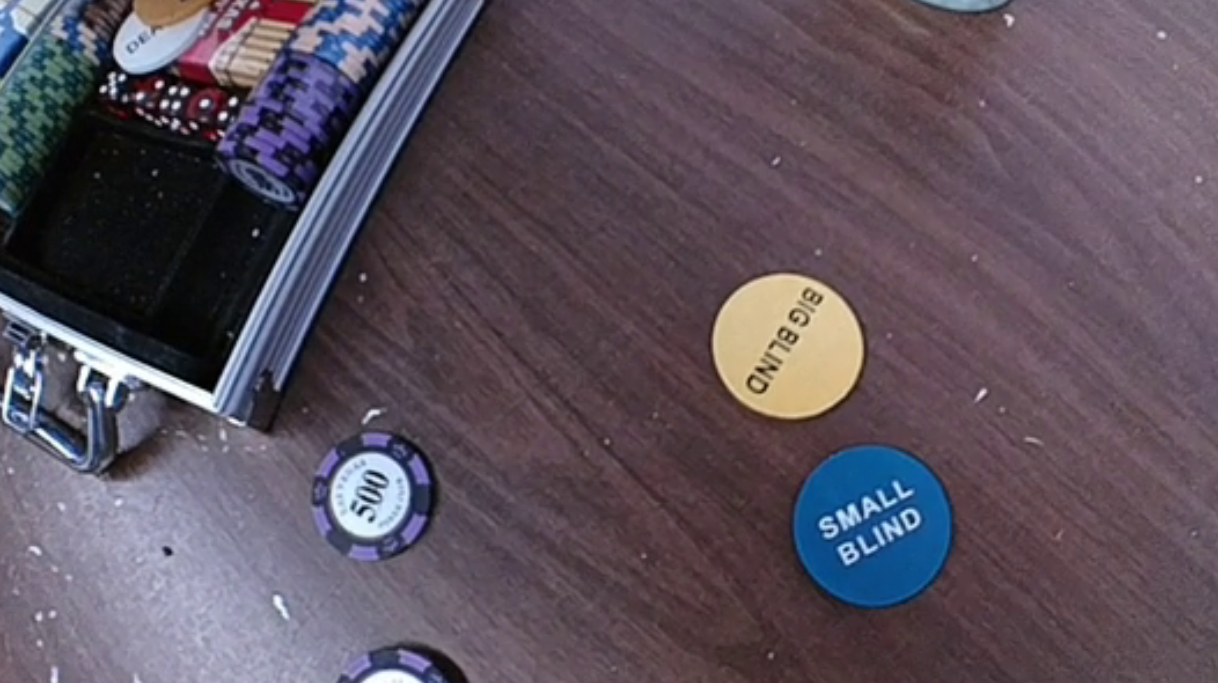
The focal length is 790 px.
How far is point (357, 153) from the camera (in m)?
0.238
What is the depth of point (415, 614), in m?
0.217
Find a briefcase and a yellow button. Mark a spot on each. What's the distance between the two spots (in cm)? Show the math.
Briefcase: at (140, 262), depth: about 25.1 cm
Yellow button: at (788, 336), depth: about 24.3 cm
Gap across the image: about 23.8 cm
Depth gap = 25.1 - 24.3 = 0.8 cm
Distance = sqrt(gap across the image^2 + depth gap^2) = sqrt(23.8^2 + 0.8^2) = 23.8 cm
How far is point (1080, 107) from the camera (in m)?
0.281
